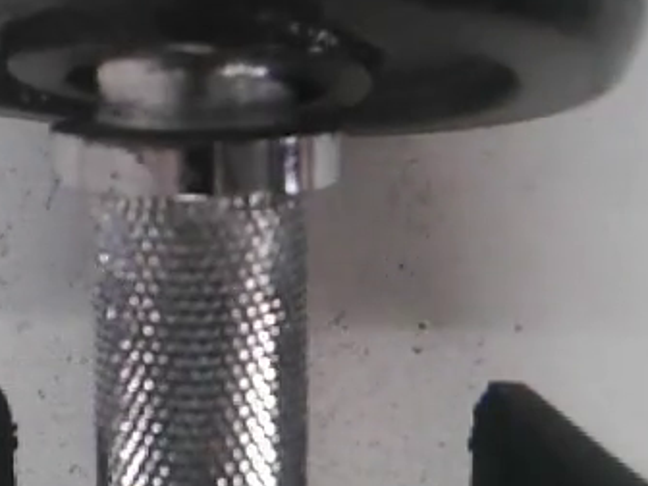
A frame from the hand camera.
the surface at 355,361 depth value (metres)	0.16
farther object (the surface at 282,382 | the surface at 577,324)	surface at 577,324
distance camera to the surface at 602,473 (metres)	0.10
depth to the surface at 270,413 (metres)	0.11
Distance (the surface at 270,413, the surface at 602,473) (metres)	0.03
